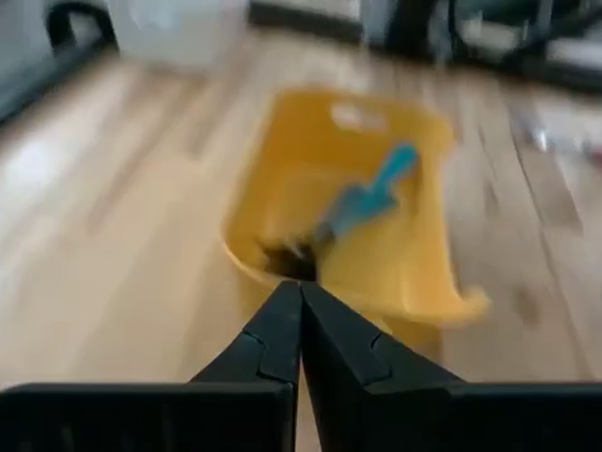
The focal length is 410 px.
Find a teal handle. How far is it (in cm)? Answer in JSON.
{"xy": [403, 158], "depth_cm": 33.4}
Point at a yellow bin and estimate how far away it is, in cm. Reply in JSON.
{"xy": [335, 131], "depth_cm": 35.1}
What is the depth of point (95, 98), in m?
0.436
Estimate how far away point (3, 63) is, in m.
2.163
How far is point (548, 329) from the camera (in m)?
0.289
